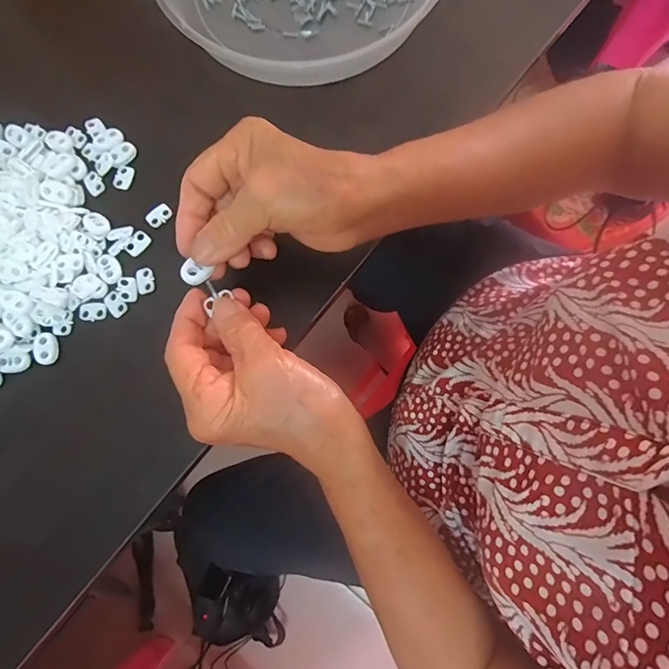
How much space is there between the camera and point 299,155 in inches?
8.70

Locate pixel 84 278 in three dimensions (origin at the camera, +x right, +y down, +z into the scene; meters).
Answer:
(-0.176, -0.039, 0.301)

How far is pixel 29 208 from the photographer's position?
0.303 m

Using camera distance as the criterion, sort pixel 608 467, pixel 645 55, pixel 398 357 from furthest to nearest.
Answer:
1. pixel 645 55
2. pixel 398 357
3. pixel 608 467

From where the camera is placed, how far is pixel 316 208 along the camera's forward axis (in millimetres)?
221

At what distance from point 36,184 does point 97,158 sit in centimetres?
4.7

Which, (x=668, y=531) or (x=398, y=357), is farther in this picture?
(x=398, y=357)

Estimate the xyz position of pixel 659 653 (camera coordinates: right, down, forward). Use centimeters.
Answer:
(12.1, 11.9, 15.9)

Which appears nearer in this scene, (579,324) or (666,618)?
(666,618)

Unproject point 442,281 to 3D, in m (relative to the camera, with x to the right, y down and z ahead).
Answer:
(0.136, -0.066, 0.535)

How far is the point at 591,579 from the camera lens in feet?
0.614

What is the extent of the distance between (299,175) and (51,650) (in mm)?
966

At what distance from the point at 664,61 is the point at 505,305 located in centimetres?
140.2

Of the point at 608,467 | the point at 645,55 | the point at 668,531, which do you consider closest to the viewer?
the point at 668,531

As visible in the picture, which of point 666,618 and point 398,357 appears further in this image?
point 398,357

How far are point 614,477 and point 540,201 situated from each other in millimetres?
188

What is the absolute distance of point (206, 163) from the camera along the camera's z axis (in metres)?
0.237

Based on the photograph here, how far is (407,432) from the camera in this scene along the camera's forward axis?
1.218 feet

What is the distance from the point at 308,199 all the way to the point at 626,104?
20.3 cm

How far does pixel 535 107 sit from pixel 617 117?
4.8 cm

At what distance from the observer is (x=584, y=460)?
202mm

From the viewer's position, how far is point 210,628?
36.13 inches

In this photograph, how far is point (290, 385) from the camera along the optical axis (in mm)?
216
